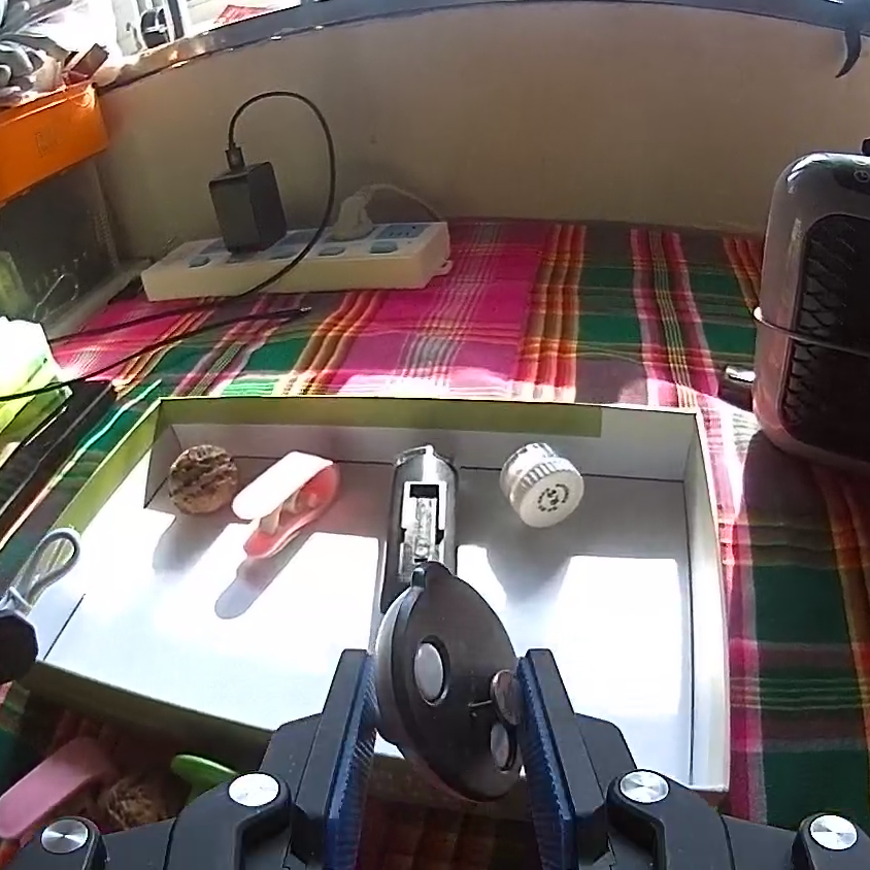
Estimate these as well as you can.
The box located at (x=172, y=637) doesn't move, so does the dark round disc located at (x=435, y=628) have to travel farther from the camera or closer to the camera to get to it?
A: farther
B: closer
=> A
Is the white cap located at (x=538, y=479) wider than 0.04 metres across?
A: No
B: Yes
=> A
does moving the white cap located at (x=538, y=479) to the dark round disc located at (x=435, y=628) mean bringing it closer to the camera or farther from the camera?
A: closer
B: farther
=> A
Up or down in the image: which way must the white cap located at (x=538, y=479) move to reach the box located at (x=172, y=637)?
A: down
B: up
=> A
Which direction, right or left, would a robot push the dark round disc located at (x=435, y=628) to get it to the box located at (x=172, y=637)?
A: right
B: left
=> B
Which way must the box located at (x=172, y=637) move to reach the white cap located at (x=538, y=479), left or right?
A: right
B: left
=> A
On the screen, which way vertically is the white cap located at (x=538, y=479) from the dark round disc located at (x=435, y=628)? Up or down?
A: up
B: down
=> A
